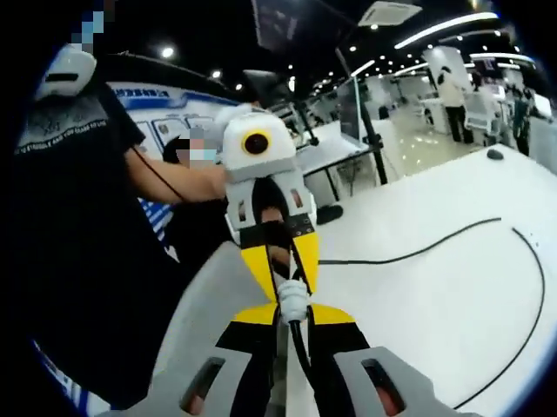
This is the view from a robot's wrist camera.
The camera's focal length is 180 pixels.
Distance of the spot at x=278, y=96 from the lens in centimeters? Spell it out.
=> One hundred twenty-five centimetres.
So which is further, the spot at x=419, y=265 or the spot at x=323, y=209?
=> The spot at x=323, y=209.
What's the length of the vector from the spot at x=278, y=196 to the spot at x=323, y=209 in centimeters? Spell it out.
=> Forty centimetres.
